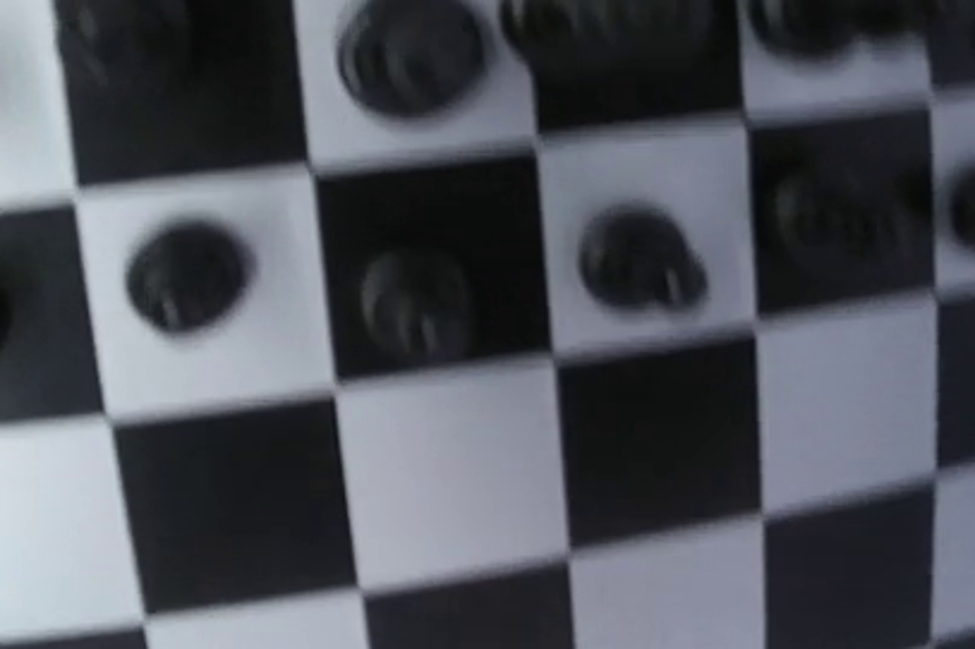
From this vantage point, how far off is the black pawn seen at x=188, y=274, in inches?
6.1 in.

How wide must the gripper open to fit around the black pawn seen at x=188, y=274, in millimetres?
17 mm.

